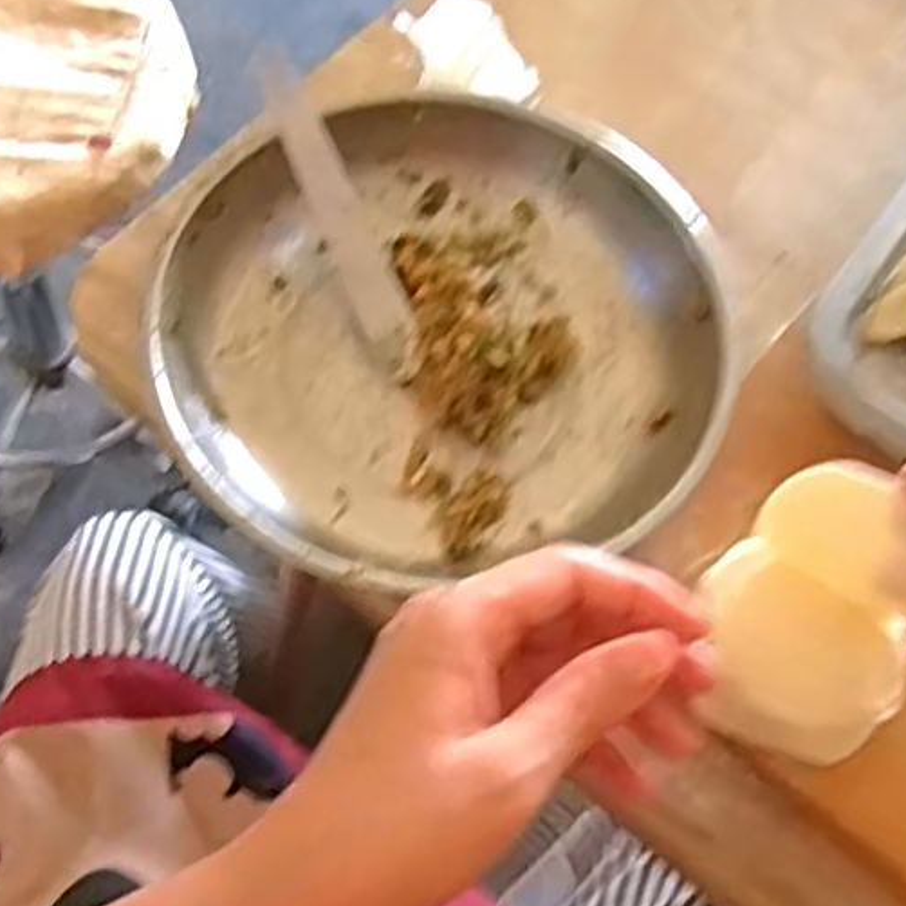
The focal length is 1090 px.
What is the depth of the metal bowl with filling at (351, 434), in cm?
45.7
